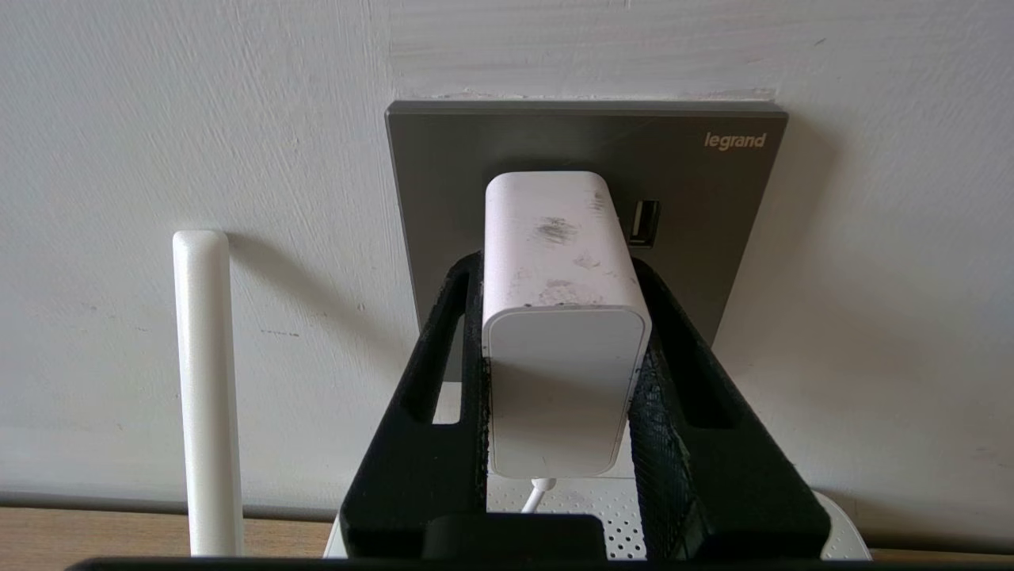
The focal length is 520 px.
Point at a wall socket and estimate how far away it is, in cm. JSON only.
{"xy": [698, 205], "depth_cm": 12.4}
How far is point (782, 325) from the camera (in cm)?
15.6
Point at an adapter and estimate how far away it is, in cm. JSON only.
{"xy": [558, 316], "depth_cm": 8.9}
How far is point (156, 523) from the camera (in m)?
0.247
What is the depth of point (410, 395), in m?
0.086
